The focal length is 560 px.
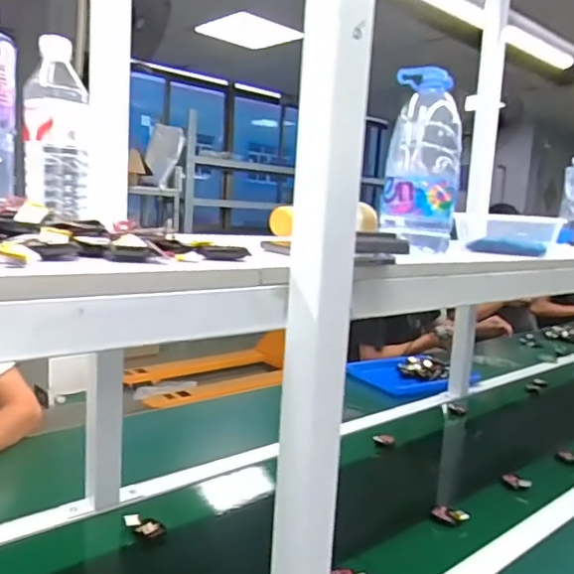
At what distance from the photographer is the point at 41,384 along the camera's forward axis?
2556 millimetres

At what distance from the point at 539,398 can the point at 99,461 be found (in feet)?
3.588

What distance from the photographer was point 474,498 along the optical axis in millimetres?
942

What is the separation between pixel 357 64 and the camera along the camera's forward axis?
17.71 inches

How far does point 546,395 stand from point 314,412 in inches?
44.16

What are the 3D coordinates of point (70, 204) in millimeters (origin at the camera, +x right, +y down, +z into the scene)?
(-250, -96, 650)

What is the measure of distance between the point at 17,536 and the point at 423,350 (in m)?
1.199

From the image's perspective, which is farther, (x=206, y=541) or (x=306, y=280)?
(x=206, y=541)

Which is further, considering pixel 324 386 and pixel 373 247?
pixel 373 247

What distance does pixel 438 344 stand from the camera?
163.7 cm

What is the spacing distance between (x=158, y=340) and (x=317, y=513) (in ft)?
0.732

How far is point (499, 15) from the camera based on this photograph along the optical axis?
126.4cm

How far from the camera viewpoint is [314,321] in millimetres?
470

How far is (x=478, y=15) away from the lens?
1.308m

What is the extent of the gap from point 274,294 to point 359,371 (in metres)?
1.043

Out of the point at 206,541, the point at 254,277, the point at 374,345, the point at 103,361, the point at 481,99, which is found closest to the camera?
the point at 254,277

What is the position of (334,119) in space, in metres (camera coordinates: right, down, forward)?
(0.037, -0.133, 0.448)

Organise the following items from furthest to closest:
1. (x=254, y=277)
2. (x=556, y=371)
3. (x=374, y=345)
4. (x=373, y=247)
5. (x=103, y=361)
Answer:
(x=374, y=345)
(x=556, y=371)
(x=103, y=361)
(x=373, y=247)
(x=254, y=277)

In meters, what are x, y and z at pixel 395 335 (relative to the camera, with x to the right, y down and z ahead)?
(0.334, 0.148, 1.729)

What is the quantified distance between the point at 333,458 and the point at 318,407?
55 mm

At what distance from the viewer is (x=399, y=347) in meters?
1.709

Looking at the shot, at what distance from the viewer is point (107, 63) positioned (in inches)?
29.88
